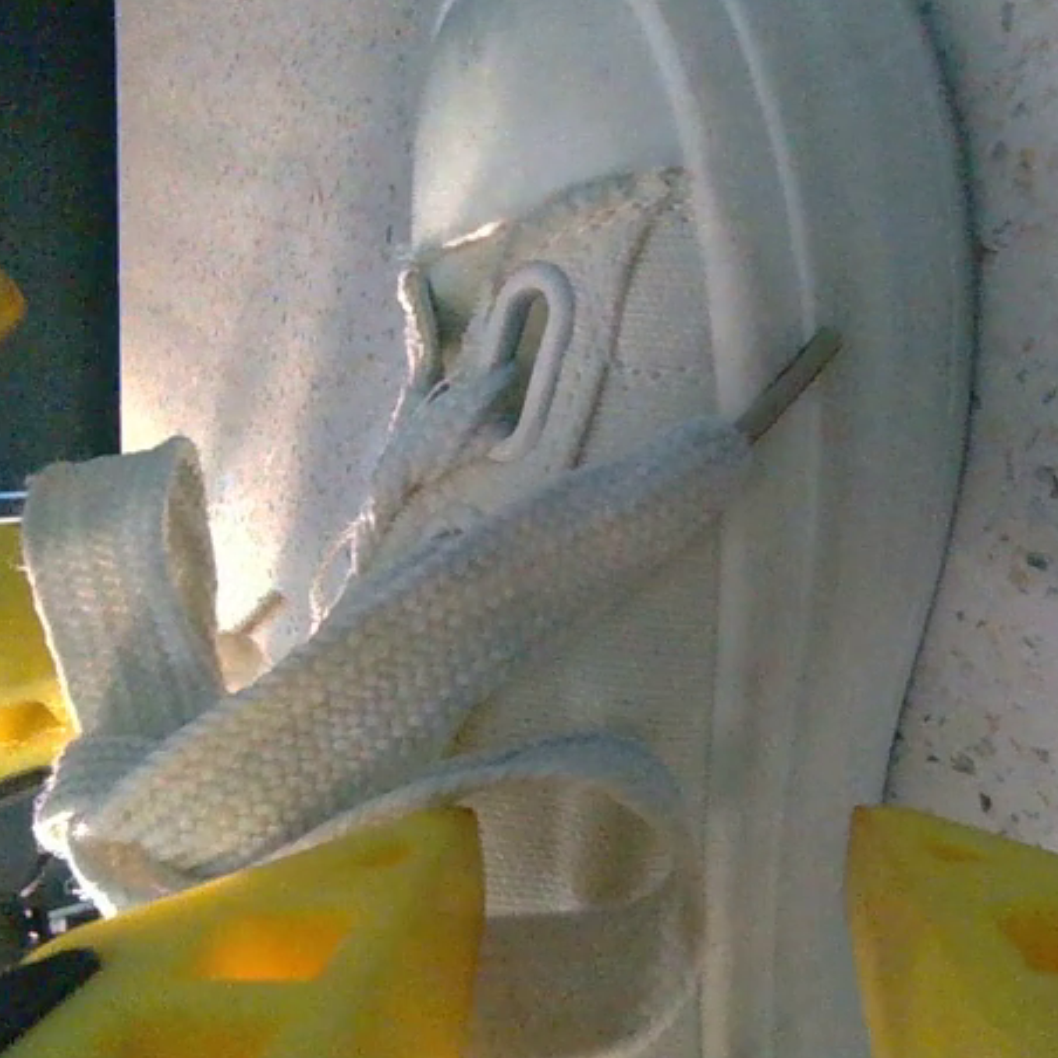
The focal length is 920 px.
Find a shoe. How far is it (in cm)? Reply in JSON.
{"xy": [633, 574], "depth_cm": 10.5}
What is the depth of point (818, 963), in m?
0.127
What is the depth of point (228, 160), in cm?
37.7
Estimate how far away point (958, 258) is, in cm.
11.7
